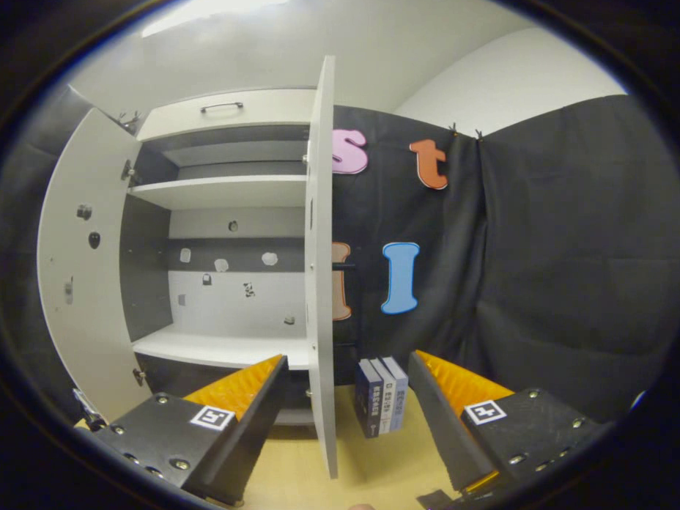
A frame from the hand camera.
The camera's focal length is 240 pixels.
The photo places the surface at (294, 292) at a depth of 73.9 cm.
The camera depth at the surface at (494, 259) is 75.8 cm.
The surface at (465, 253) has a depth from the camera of 80.4 cm.
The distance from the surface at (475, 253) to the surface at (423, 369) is 85.5 cm.
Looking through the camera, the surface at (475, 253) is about 81.4 cm away.
